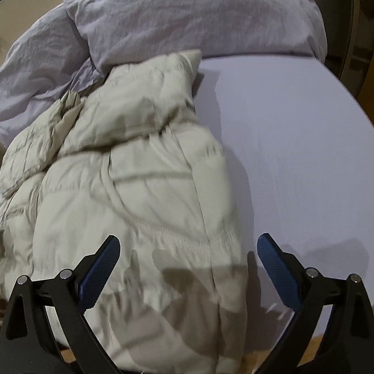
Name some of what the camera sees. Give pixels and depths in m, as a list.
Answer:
- jacket (130, 179): 0.167 m

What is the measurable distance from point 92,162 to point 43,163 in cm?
13.5

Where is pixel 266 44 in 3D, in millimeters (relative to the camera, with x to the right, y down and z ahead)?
(178, -318, 274)

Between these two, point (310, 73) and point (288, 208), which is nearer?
point (288, 208)

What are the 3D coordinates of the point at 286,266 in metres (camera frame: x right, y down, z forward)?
(0.050, 0.039, 0.073)

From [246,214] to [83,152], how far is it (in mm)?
213

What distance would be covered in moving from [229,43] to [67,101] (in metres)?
0.35

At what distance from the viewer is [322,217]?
0.469 ft

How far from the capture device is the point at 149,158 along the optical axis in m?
0.17

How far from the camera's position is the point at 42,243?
0.15m

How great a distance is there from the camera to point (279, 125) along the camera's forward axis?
0.20 metres

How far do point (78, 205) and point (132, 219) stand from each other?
0.07 meters

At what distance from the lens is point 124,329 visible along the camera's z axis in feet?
0.35

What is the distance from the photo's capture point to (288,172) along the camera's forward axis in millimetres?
173

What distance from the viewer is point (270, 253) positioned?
9.1 cm

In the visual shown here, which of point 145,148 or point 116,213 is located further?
point 145,148

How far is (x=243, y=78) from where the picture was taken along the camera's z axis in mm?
261

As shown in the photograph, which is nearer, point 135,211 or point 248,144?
point 135,211
